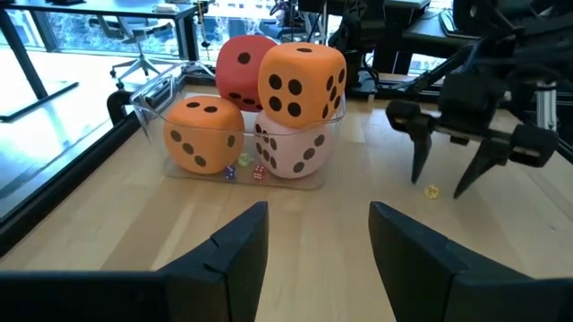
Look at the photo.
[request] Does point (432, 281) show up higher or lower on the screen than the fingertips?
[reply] lower
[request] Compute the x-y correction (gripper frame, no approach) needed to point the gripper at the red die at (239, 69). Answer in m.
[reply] 0.076 metres left, 0.043 metres up
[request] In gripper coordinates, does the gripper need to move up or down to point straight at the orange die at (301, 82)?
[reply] up
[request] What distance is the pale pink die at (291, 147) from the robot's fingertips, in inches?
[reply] around 9.7 inches
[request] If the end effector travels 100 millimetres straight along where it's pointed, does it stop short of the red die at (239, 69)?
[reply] yes
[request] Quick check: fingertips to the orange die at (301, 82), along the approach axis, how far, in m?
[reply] around 0.220 metres
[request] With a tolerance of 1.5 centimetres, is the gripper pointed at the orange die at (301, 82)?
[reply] no
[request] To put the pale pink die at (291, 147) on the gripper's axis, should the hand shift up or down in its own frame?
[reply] down
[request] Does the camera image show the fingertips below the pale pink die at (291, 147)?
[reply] yes
